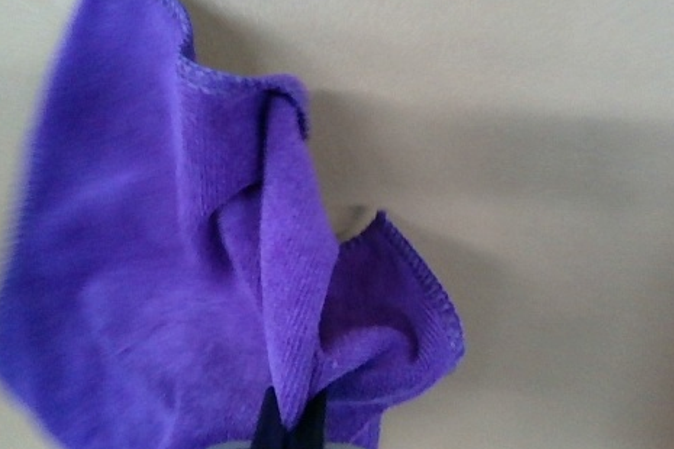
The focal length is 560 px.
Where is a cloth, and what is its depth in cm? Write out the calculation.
Location: (179, 280)
Edges: (35, 126), (374, 446)
Span in pixels = sqrt((374 - 35)^2 + (446 - 126)^2) = 466 px
Physical span ≈ 16.7 cm
Distance = focal length * physical span / span in pixels = 560 * 16.7 / 466 = 20.1 cm
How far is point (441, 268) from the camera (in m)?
0.230
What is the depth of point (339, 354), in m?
0.149
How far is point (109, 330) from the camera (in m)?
0.216
